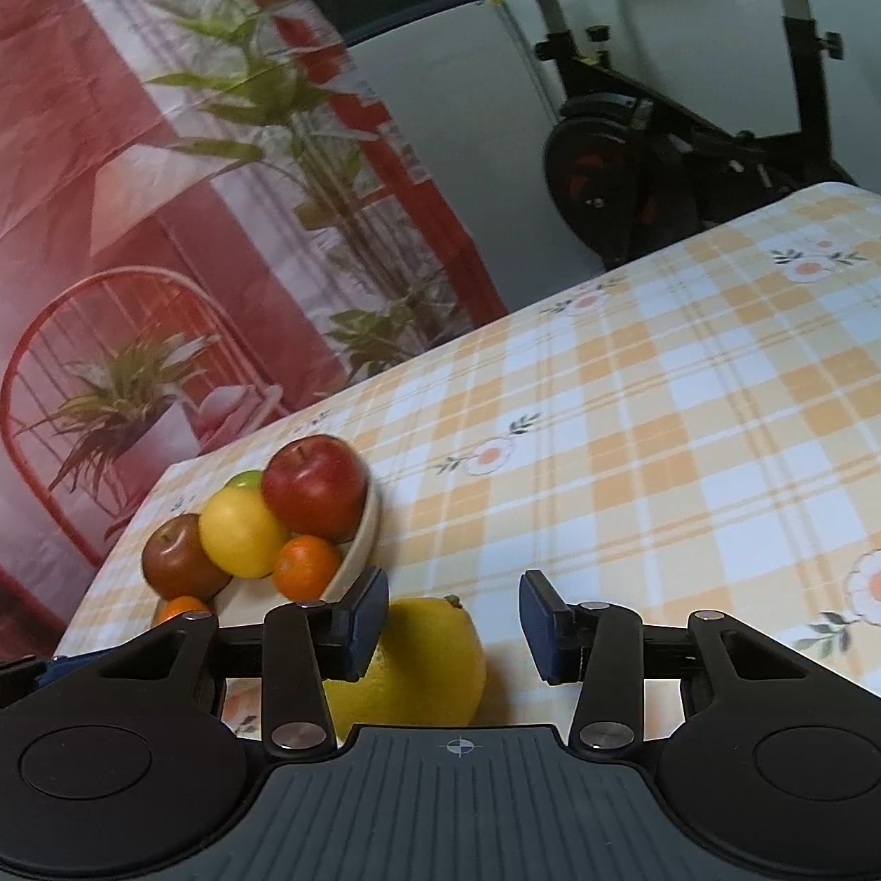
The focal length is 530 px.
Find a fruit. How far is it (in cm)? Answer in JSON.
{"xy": [316, 480], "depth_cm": 27.0}
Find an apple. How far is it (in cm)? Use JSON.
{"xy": [176, 563], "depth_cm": 30.3}
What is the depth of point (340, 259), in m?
0.849
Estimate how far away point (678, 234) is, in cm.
109.6
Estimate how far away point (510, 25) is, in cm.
116.8
